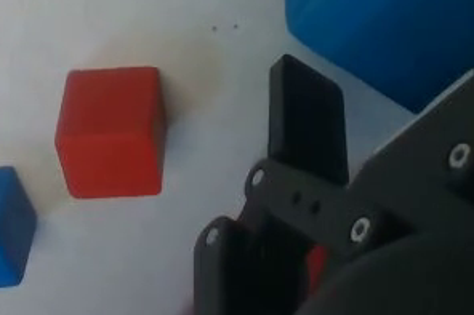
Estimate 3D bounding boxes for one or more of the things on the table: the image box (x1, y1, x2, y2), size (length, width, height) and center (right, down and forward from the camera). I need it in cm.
1. small red cube: [56, 67, 167, 198]; [3.0, 2.7, 3.0]; [-3.7, -0.9, 30.5] cm

